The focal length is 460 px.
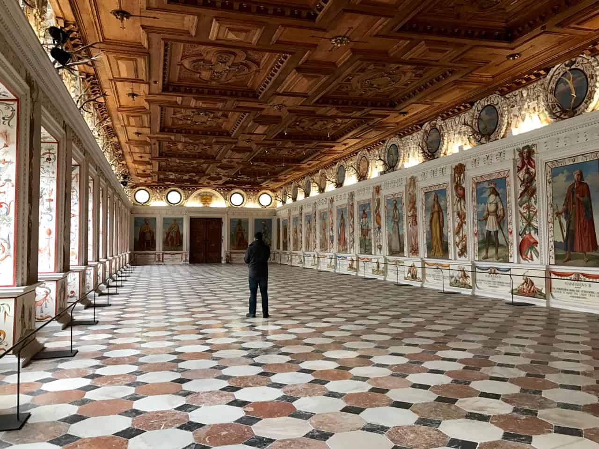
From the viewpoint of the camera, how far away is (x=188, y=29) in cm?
983

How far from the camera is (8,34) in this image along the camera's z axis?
5898 millimetres

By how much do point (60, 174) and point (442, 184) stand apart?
11805 mm

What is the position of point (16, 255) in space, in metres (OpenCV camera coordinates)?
(-4.09, 0.45, 6.64)

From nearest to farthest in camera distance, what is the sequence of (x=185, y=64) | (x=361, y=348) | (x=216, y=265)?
(x=361, y=348)
(x=185, y=64)
(x=216, y=265)

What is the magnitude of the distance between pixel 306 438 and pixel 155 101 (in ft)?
43.5

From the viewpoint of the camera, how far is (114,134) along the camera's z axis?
64.5ft

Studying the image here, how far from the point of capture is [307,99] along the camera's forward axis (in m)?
14.8

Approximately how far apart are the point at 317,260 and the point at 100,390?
23.0 metres

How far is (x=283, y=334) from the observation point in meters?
8.22

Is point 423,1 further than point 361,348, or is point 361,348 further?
point 423,1

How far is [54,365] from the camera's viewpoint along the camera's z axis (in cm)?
620

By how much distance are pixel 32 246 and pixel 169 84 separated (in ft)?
24.9

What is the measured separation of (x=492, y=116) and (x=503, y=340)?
27.9 ft

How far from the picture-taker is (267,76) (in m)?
12.9

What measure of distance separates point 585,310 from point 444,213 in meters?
5.93

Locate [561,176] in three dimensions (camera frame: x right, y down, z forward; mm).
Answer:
(6555, -1201, 11500)

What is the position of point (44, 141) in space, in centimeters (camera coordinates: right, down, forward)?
(-532, -172, 959)

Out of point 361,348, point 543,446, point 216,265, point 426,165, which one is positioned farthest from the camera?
point 216,265

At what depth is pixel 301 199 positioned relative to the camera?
32156mm

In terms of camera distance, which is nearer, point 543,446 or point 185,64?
point 543,446

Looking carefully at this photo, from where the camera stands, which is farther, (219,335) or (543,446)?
(219,335)

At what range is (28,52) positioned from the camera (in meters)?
6.60
